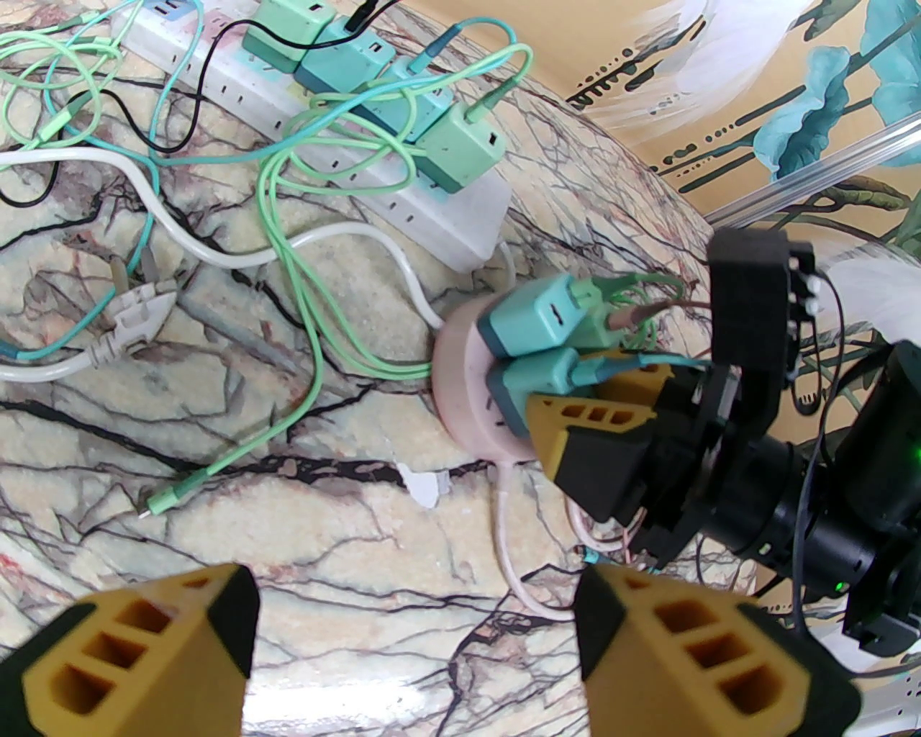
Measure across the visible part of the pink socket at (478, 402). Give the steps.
Actual size ≈ 8.8 cm
Edge pixels: (456, 310), (493, 462)
Size in pixels = √((493 - 456)² + (462 - 310)²) = 156 px
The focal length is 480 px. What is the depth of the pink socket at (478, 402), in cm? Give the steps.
Distance from the camera = focal length · actual size / size in pixels = 480 · 8.8 / 156 = 27.1 cm
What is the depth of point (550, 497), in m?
0.306
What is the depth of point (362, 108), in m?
0.245
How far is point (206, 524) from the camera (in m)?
0.187
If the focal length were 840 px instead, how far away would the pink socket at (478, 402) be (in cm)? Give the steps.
Distance from the camera = focal length · actual size / size in pixels = 840 · 8.8 / 156 = 47.4 cm
